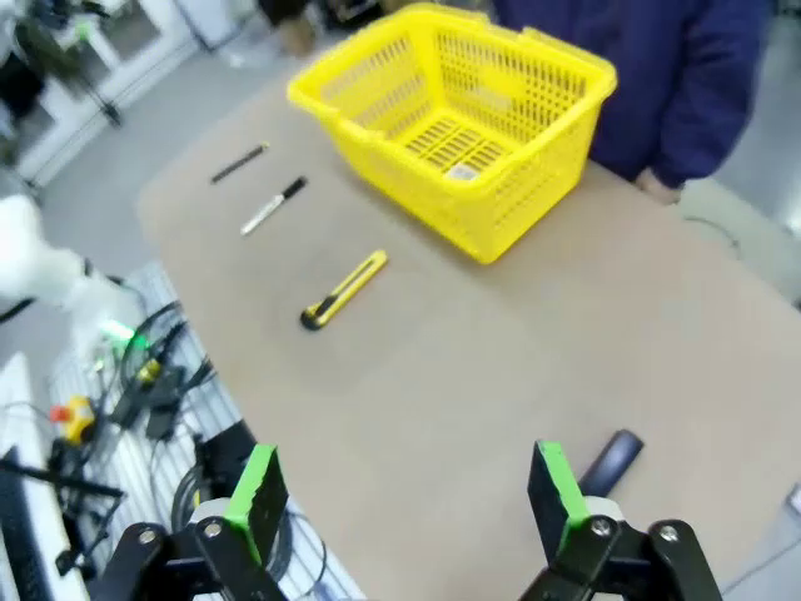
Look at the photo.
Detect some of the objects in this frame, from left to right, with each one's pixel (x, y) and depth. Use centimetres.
white marker: [277, 200], 71.6 cm
yellow utility knife: [314, 317], 58.1 cm
yellow plastic basket: [477, 128], 66.8 cm
black cylindrical object: [622, 450], 36.9 cm

